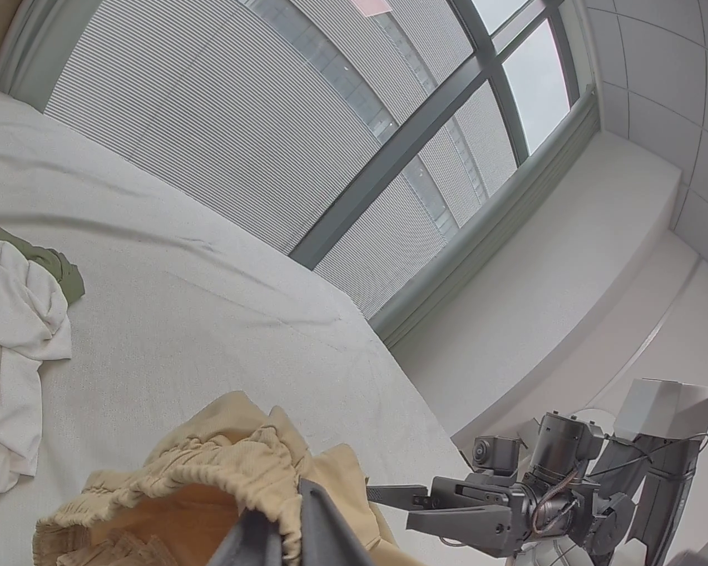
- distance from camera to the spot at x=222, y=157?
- 110.3 cm.
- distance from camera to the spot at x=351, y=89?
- 125.2 cm.
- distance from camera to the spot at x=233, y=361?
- 40.9 cm.
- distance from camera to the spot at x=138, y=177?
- 71.9 cm.
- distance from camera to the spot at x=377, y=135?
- 146.2 cm.
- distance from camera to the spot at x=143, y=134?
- 86.7 cm.
